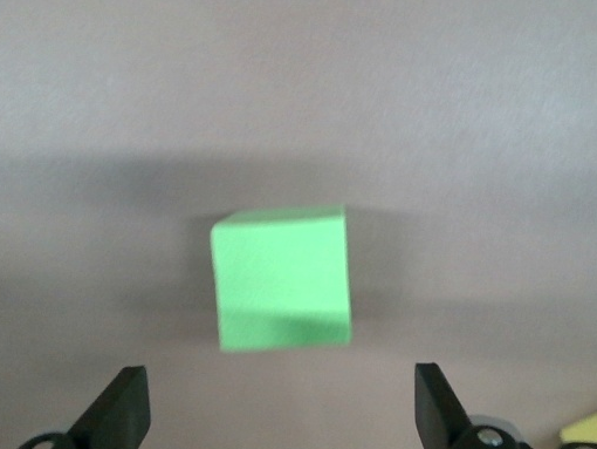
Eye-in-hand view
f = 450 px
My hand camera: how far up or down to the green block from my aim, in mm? In end-effector coordinates, the vertical delta from the gripper's pointing axis to the green block is 32 mm up.
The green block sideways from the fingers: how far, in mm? The side offset from the fingertips to the green block works out to 3 mm to the left.
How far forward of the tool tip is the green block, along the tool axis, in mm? The along-axis distance from the fingertips to the green block works out to 37 mm.
